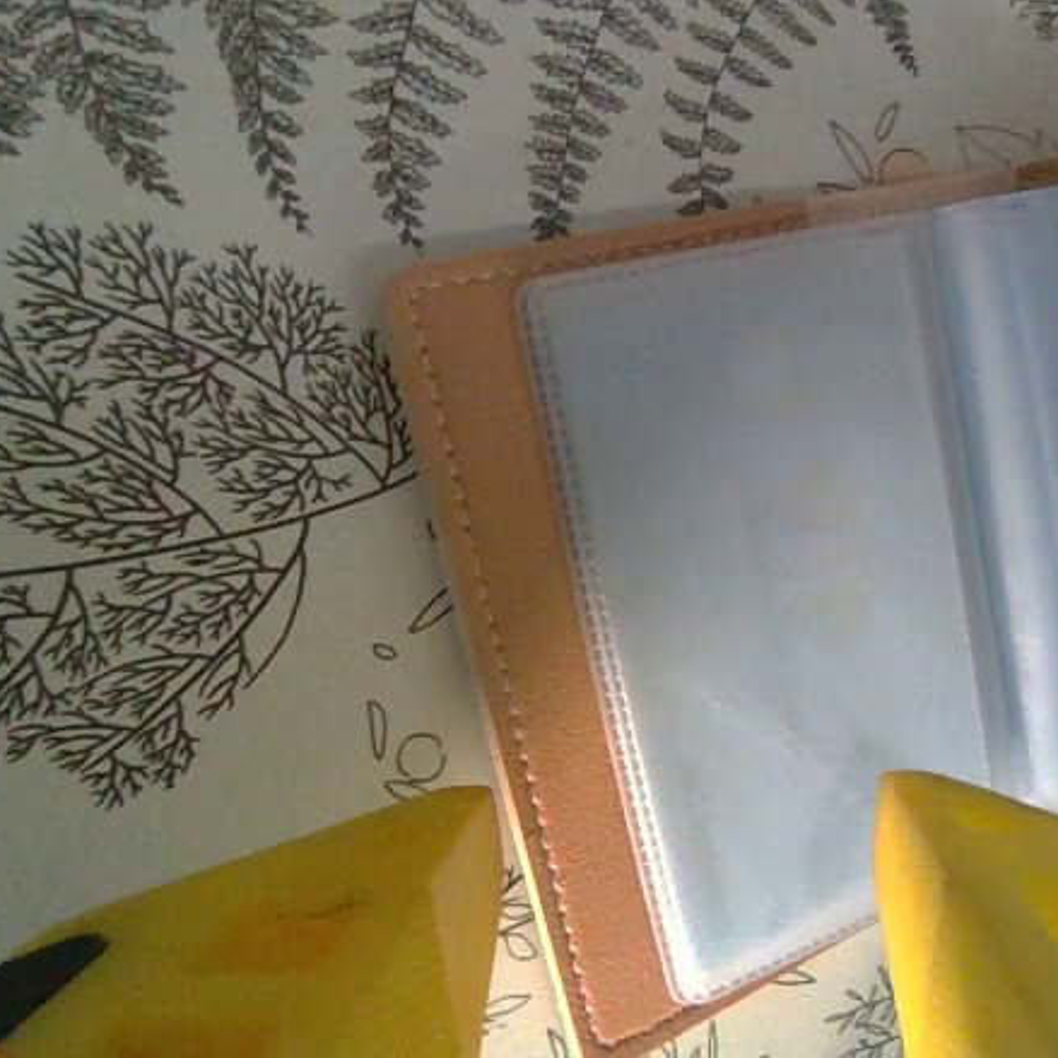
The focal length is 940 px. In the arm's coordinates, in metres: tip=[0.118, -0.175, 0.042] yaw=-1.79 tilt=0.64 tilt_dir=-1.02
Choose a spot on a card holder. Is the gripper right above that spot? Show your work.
Card holder: pixel (712, 625)
Going straight down, the gripper lands at: (592, 757)
Error right in the picture: about 0.016 m
Error up in the picture: about 0.015 m
Picture right, in the arm's axes = (cos(yaw), sin(yaw)) = (cos(-1.79), sin(-1.79)) = (-0.217, -0.976)
Picture up, in the arm's axes = (-sin(yaw), cos(yaw)) = (0.976, -0.217)
Move = error right * picture right + error up * picture up = 0.016 * (-0.217, -0.976) + 0.015 * (0.976, -0.217) = (0.011, -0.019) m
Target = tip + move = (0.118, -0.175) + (0.011, -0.019) = (0.129, -0.194) m
Distance to move = sqrt(0.011^2 + (-0.019)^2) = 0.022 m
Lined up (within 0.02 m)? 0.022 >= 0.02, so no
